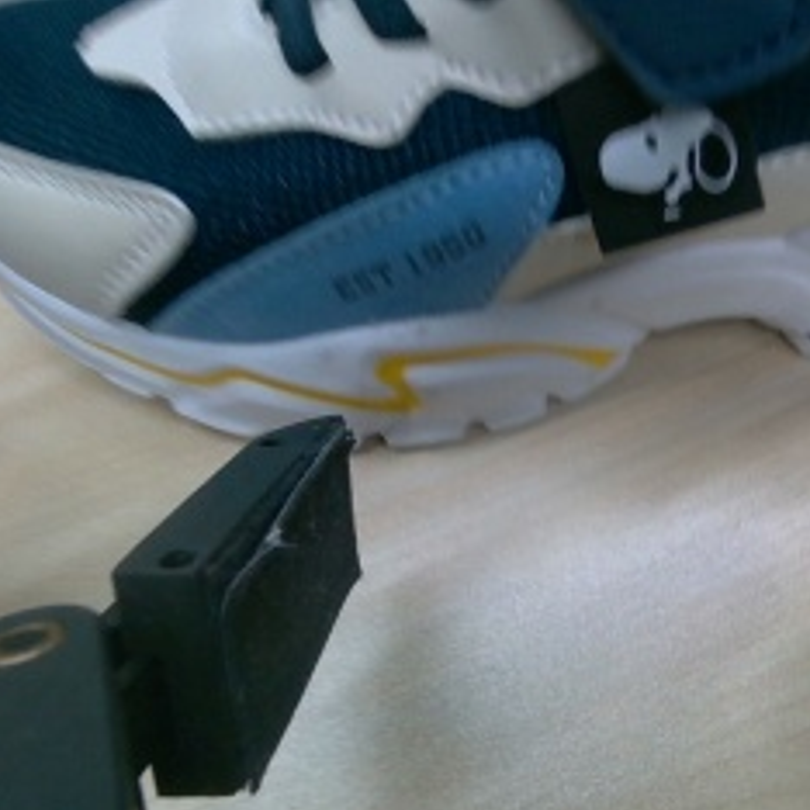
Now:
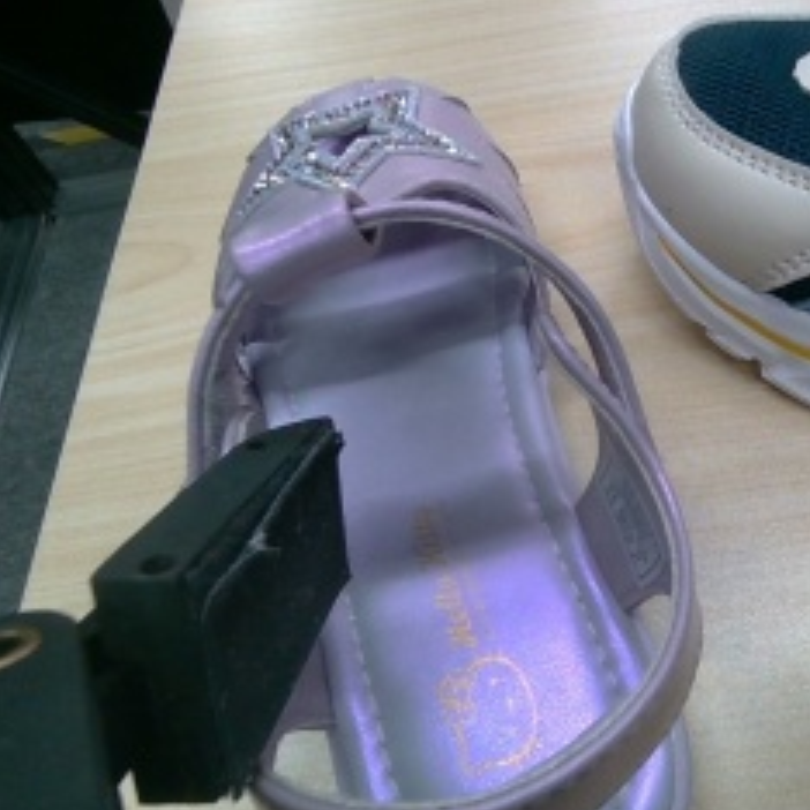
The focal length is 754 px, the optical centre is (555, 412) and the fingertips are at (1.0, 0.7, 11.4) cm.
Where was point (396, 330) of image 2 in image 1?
out of view
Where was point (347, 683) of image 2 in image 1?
out of view
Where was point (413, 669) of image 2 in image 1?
out of view
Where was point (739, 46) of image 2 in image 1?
[11, 30]
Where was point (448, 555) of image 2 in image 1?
out of view
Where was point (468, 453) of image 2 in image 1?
out of view
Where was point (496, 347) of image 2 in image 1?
out of view
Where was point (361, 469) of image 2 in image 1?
out of view
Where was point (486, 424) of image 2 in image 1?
out of view
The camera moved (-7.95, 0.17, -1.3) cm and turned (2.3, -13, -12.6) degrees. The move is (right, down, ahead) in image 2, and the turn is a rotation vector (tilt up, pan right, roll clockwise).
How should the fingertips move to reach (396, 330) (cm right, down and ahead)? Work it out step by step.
In image 1: out of view, so can't triangulate
Depth by eye ~ 14.7 cm
Right of the camera = (x - centre x) * depth / focal length = (396 - 555) * 14.7 / 754 = -3.1 cm
Down from the camera = (y - centre y) * depth / focal length = (330 - 412) * 14.7 / 754 = -1.6 cm
Offset = (right, down, depth) - fingertips = (-3.1, -1.6, 14.7) - (1.0, 0.7, 11.4) = (-4.1, -2.3, 3.3) cm
Would closing now pinch that exact spot? no
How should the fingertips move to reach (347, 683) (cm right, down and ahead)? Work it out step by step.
In image 1: out of view, so can't triangulate
Depth by eye ~ 12.5 cm
Right of the camera = (x - centre x) * depth / focal length = (347 - 555) * 12.5 / 754 = -3.4 cm
Down from the camera = (y - centre y) * depth / focal length = (683 - 412) * 12.5 / 754 = 4.5 cm
Offset = (right, down, depth) - fingertips = (-3.4, 4.5, 12.5) - (1.0, 0.7, 11.4) = (-4.4, 3.8, 1.1) cm
Would closing now pinch that exact spot? no
